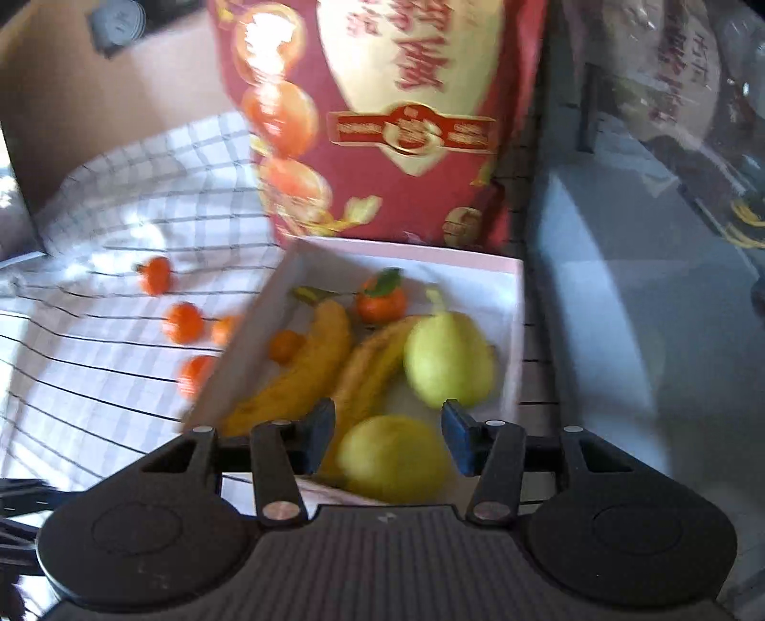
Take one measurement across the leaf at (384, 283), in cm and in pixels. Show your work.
Physical size ≈ 3.3 cm
Opposite edges: (370, 296), (400, 269)
Size in the image = √((400 - 370)² + (296 - 269)²) = 40 px
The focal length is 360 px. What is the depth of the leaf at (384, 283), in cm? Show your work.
Depth = focal length × physical size / size in the image = 360 × 3.3 / 40 = 29.7 cm
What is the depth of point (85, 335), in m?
0.346
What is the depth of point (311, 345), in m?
0.262
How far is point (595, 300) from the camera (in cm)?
17.9
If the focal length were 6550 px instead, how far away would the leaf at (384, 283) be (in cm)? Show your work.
Depth = focal length × physical size / size in the image = 6550 × 3.3 / 40 = 540.4 cm
